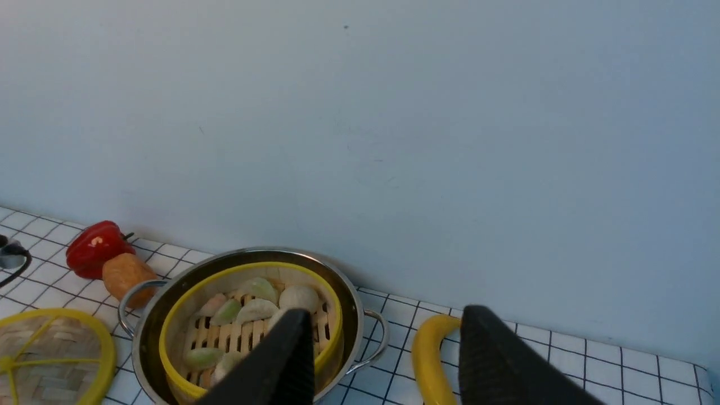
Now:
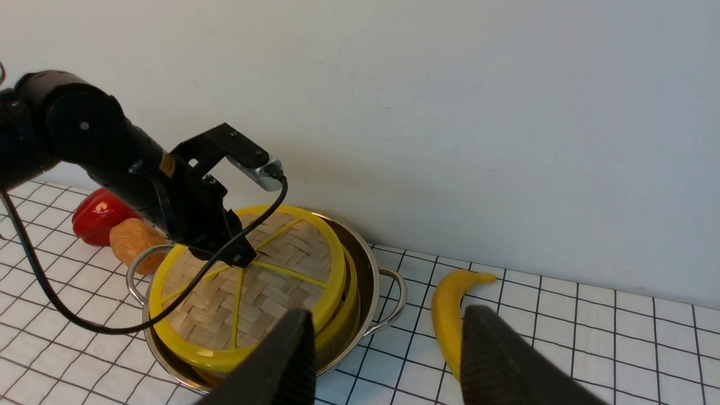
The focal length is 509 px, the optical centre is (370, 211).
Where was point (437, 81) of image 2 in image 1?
[424, 138]
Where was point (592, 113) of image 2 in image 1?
[562, 173]
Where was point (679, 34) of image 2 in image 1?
[638, 108]
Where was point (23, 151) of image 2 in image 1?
moved
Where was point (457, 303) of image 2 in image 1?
[437, 346]
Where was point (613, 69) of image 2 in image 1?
[580, 135]
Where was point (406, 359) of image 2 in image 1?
[385, 399]
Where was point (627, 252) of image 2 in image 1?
[596, 302]
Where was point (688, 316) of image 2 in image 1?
[653, 366]
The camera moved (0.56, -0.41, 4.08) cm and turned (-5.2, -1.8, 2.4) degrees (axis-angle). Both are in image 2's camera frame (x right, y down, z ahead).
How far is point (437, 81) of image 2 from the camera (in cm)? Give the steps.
In image 1: (424, 138)
Lens distortion: small
Corrected for the turn = (424, 138) rotated by (5.2, 1.8, -2.4) degrees = (437, 87)
Shift in y = 87 - 81 = 6 px, too small to triangulate
Estimated depth ≈ 55.4 cm
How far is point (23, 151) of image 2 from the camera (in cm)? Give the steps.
In image 1: it moved, so can't triangulate
Estimated depth ≈ 36.4 cm
